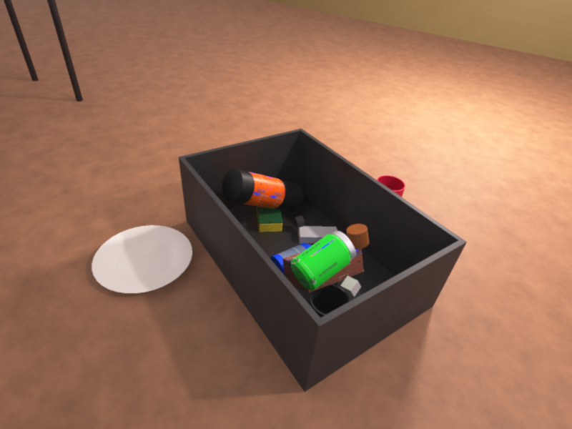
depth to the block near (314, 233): 1041 millimetres
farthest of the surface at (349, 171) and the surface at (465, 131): the surface at (465, 131)
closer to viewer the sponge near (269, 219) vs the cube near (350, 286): the cube
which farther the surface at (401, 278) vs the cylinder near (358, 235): the cylinder near (358, 235)
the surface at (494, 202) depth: 1289 millimetres
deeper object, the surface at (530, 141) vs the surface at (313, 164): the surface at (530, 141)
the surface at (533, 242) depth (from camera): 1132 millimetres
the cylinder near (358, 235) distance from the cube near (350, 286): 120 millimetres
